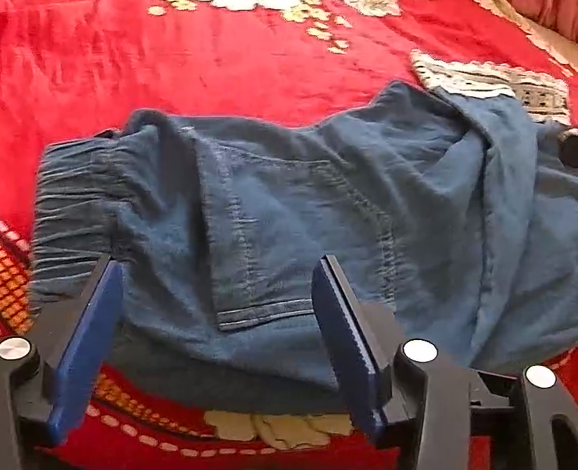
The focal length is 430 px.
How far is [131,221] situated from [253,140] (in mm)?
108

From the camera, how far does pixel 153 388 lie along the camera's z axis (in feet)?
0.527

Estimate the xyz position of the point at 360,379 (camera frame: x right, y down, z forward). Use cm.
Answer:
(1.5, 2.9, 8.4)

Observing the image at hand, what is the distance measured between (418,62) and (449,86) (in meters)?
0.040

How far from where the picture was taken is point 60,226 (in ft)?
0.523

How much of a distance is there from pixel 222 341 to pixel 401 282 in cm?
11.4

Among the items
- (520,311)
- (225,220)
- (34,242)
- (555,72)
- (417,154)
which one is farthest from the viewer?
(555,72)

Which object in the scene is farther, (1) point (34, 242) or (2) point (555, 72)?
(2) point (555, 72)

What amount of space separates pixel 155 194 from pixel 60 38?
24.5 centimetres

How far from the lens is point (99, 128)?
0.855 ft

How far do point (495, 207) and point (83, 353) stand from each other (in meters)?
0.263

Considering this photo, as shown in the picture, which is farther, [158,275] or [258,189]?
[258,189]

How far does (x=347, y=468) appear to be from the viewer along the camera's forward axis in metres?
0.207

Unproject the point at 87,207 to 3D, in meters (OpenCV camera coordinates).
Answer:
(-0.082, -0.010, 0.164)

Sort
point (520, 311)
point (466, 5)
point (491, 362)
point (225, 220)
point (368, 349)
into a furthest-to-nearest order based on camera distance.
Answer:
1. point (466, 5)
2. point (520, 311)
3. point (491, 362)
4. point (225, 220)
5. point (368, 349)

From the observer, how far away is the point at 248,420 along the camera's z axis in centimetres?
18.7

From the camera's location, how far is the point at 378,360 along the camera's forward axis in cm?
8.3

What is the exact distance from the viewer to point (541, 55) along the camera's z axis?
0.551m

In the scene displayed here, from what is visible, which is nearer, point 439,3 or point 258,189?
point 258,189

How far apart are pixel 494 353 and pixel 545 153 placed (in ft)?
0.794

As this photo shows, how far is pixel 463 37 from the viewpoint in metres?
0.524

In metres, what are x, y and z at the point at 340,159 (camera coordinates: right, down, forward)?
(0.032, -0.045, 0.259)

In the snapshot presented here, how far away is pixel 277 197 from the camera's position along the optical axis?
0.239m
